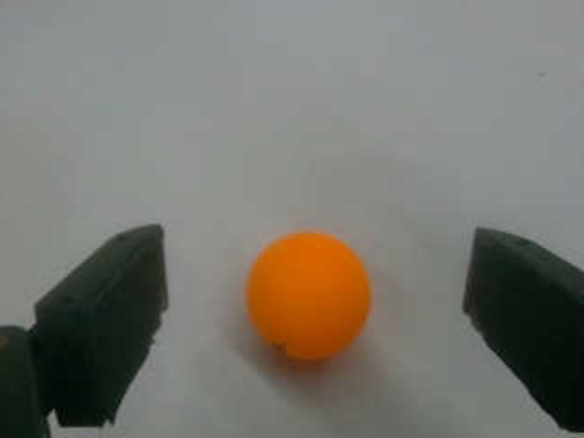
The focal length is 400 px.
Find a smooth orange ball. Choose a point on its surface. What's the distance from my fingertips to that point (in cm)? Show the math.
Where the fingertips would meet: pixel (309, 241), depth ≈ 11.2 cm
Smooth orange ball: pixel (309, 294), depth ≈ 12.0 cm
Forward = object depth − fingertip depth = 12.0 − 11.2 = 0.8 cm
Right of the fingertips ≈ 0.0 cm
Down from the fingertips ≈ 1.6 cm
Distance = √(forward² + right² + down²) = √(0.8² + 0.0² + 1.6²) = 1.8 cm
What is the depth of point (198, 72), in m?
0.223
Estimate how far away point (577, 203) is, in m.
0.175
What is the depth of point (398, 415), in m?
0.132
